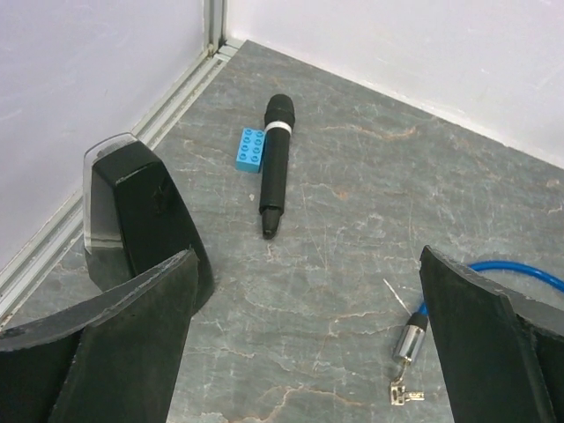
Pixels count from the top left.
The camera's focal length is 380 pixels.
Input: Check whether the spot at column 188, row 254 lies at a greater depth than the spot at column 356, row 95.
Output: nope
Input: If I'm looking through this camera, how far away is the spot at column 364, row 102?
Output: 65.9 centimeters
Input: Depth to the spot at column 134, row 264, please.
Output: 30.3 centimeters
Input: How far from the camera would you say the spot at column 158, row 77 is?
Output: 61.3 centimeters
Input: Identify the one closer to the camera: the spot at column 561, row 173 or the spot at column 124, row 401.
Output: the spot at column 124, row 401
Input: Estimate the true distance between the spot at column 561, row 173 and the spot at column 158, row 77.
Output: 71.5 centimeters
